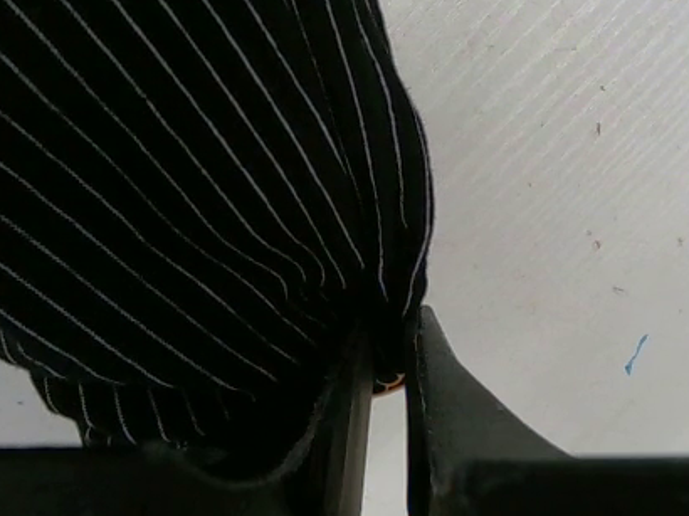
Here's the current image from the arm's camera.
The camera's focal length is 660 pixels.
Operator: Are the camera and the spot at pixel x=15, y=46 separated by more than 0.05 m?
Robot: Yes.
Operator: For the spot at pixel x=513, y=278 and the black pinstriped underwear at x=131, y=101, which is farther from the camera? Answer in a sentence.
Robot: The spot at pixel x=513, y=278 sits farther back.
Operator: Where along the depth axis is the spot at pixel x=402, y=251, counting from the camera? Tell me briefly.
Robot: Roughly 0.145 m from the viewpoint.
